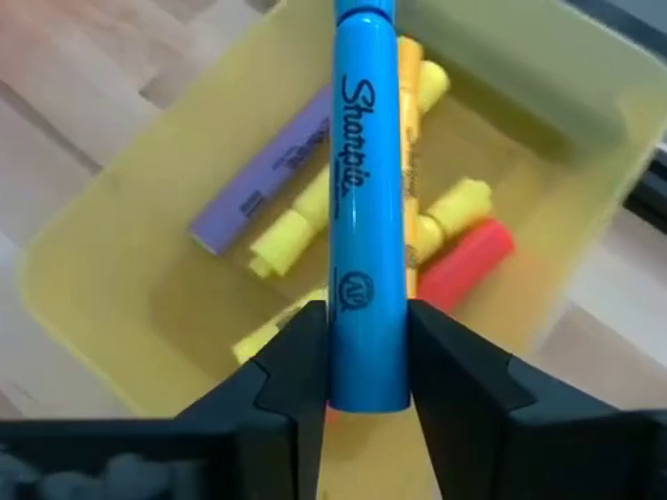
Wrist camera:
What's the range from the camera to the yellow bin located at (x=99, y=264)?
191 mm
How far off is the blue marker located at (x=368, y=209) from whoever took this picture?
100 mm
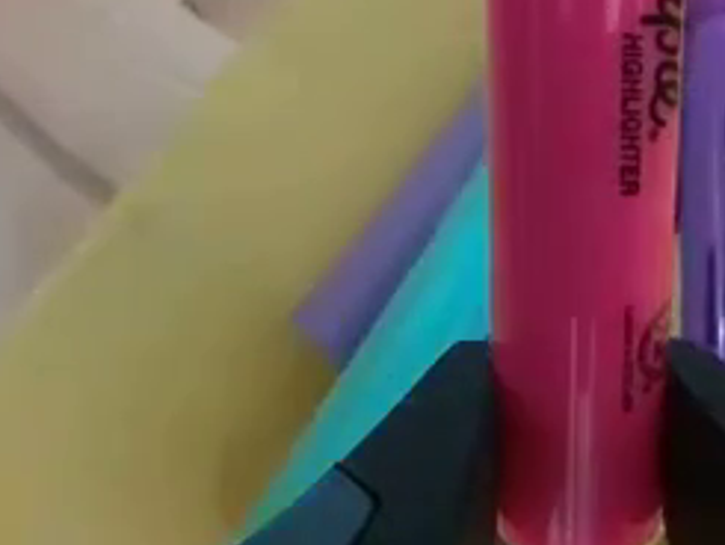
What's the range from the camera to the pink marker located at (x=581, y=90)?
81 mm
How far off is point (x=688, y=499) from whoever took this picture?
88 mm
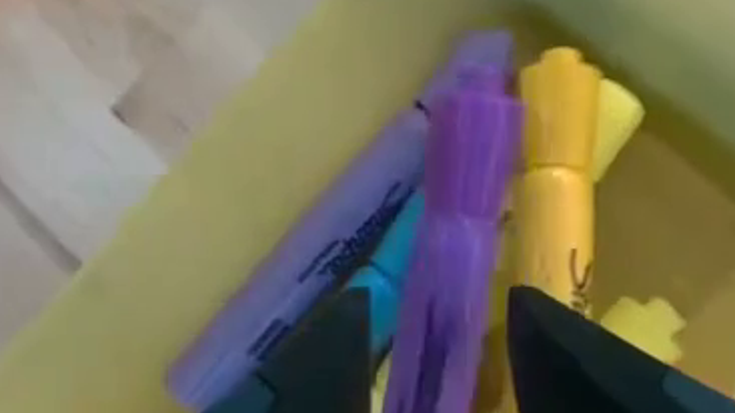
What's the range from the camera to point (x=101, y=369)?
144 mm
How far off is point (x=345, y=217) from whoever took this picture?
160 mm
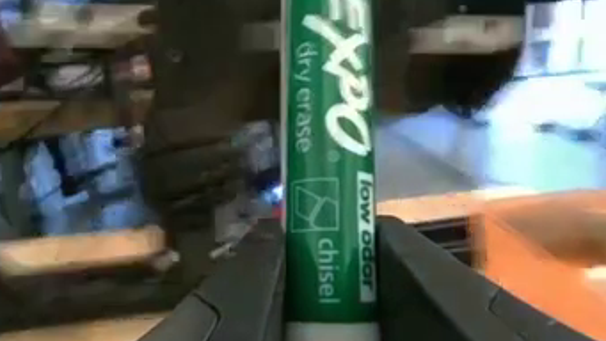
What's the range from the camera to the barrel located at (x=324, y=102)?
101 mm
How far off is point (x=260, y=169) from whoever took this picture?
458 mm
